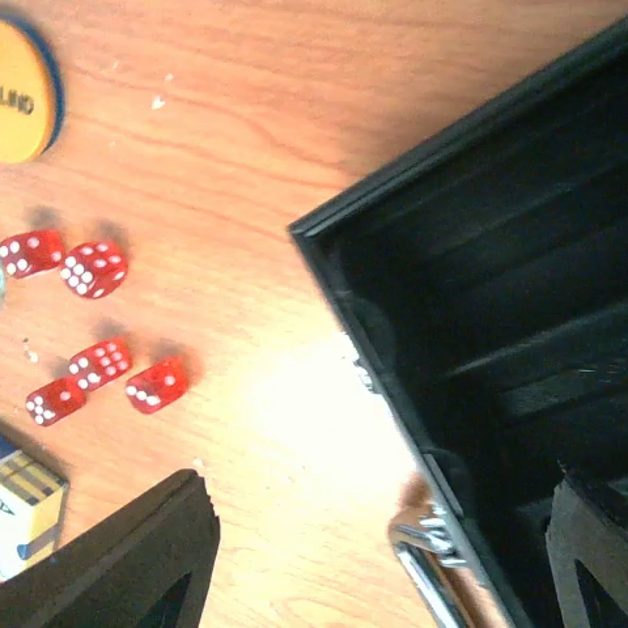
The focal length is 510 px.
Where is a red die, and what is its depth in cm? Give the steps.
Location: (93, 274)
Opposite edges: (93, 242), (93, 297)
Size in pixels = 297 − 242 = 55 px
True size ≈ 2.0 cm
Depth = focal length × true size ÷ size in pixels = 510 × 2.0 ÷ 55 = 18.5 cm
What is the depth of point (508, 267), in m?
0.140
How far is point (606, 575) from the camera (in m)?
0.070
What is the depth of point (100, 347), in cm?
20.2
